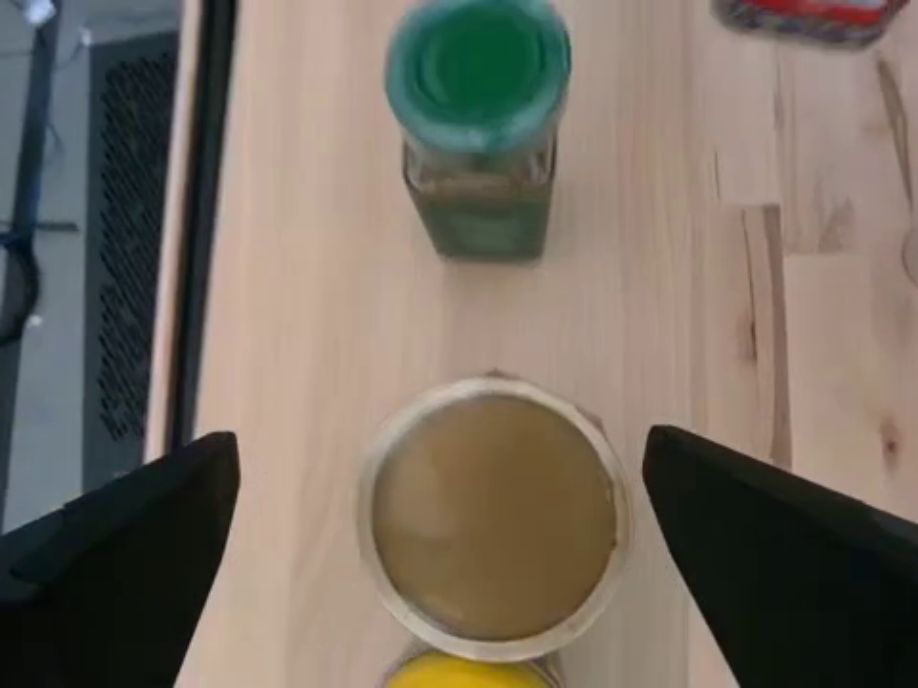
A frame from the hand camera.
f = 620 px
Along where the gripper points, the separation between its tips and the tan-lidded jar is 0.014 m.
Compared with the fingertips, the tan-lidded jar sits off to the side by 0.010 m to the right.
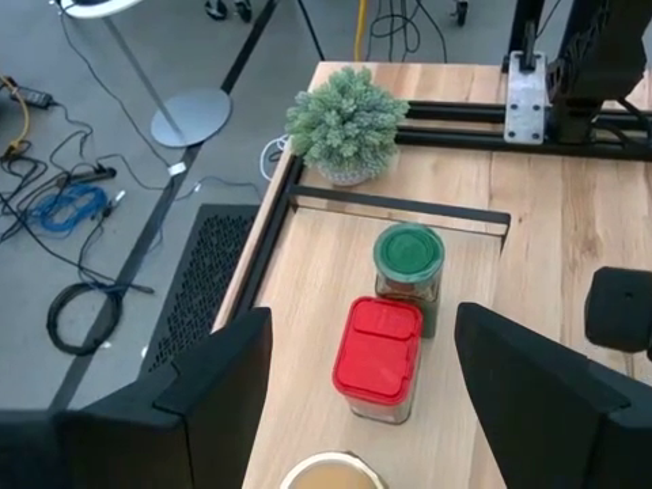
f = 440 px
Along where the gripper points, the separation between its tips and the green-lidded jar seen at (409, 261) is 0.159 m.
Compared with the fingertips, the red tin seen at (376, 349) sits off to the side by 0.019 m to the right.
